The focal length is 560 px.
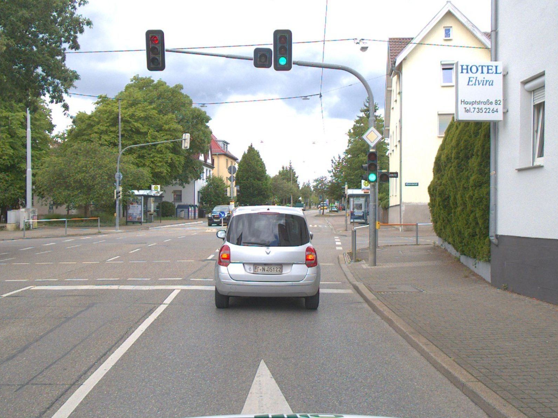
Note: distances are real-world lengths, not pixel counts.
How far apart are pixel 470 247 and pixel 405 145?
22057 millimetres

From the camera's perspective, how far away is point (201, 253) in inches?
748

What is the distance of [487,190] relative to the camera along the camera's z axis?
1085cm

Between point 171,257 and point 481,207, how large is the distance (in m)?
9.97

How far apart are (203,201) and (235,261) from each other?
221 feet

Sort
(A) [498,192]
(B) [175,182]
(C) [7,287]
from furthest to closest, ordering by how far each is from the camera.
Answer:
1. (B) [175,182]
2. (C) [7,287]
3. (A) [498,192]

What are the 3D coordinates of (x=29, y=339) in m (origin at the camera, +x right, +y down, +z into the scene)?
(-2.90, 1.45, 6.52)

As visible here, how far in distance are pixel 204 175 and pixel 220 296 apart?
69.8 meters

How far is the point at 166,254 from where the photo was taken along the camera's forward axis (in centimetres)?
1909

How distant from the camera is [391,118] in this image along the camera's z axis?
141 feet

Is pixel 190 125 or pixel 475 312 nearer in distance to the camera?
pixel 475 312

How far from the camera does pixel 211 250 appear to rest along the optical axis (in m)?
20.6

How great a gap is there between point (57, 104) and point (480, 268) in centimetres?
1770

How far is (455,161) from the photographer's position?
1261 cm

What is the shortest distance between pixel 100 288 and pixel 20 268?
5697mm

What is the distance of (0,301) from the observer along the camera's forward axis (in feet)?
30.8

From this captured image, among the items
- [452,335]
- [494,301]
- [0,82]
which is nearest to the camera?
[452,335]

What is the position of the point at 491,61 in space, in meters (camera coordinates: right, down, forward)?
(3.78, -2.51, 10.08)

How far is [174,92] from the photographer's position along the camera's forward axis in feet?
202

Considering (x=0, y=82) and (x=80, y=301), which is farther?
(x=0, y=82)

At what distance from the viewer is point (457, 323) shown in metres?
7.23

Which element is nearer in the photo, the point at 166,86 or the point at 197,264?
the point at 197,264

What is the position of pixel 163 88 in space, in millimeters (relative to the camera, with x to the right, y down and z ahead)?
(-13144, -13064, 63548)
